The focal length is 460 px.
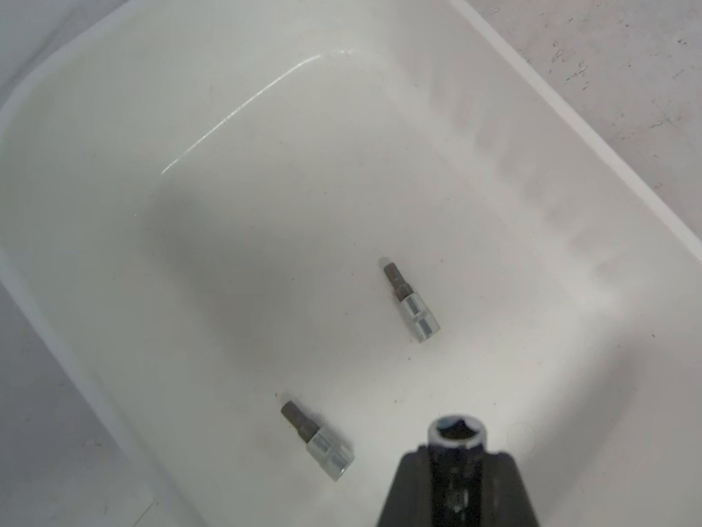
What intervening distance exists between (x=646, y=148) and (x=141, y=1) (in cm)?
22.2

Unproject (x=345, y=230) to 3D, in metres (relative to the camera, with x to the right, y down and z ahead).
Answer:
(-0.001, -0.015, 0.216)

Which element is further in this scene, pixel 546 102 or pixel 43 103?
pixel 43 103

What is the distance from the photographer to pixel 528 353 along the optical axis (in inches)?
7.70

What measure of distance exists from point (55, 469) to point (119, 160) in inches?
4.51

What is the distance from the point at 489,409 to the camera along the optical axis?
195 millimetres

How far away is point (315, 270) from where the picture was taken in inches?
8.44

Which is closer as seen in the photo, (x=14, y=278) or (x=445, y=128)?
(x=14, y=278)

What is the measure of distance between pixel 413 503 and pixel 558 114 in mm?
123

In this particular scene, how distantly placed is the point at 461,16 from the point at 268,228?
0.118m

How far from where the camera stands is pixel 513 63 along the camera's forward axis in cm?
15.1

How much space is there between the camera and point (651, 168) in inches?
7.97

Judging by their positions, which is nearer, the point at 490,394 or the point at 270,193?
the point at 490,394

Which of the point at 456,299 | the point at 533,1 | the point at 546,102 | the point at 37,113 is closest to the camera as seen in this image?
the point at 546,102

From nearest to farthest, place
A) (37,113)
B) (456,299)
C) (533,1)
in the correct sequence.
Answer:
(37,113) < (456,299) < (533,1)

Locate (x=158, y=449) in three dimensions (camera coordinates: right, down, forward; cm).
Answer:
(-5.0, 4.7, 15.1)

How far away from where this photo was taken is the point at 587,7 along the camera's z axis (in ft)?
0.723

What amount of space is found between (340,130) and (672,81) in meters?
0.175

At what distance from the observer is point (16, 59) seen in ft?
0.834

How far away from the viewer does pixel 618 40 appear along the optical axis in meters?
0.215

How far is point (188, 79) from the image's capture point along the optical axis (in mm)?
206

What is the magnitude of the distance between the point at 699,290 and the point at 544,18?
0.515 feet

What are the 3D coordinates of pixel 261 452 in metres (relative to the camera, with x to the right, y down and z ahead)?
(-0.030, 0.065, 0.195)
